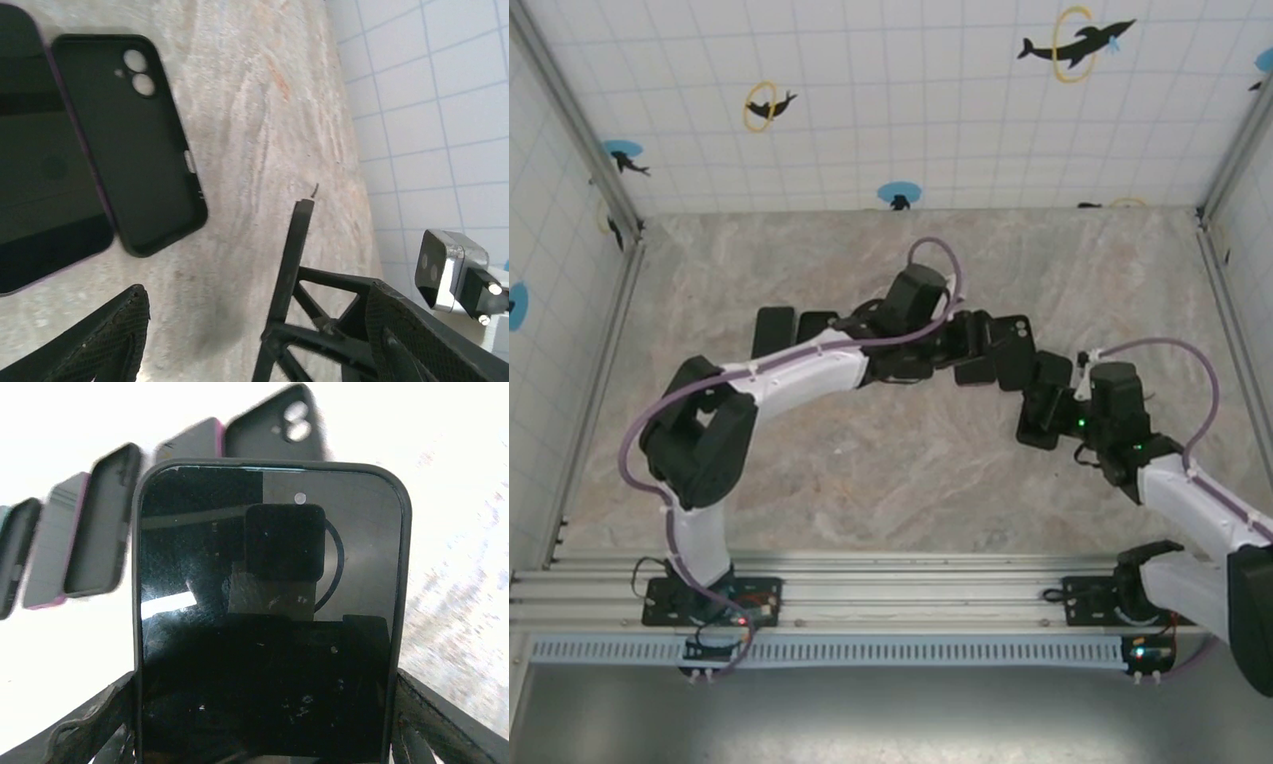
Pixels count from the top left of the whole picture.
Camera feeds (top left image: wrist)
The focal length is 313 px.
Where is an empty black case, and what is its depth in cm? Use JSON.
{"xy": [131, 143], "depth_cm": 21.9}
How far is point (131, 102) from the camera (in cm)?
22.2
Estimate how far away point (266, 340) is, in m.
0.173
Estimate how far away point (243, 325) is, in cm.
28.2
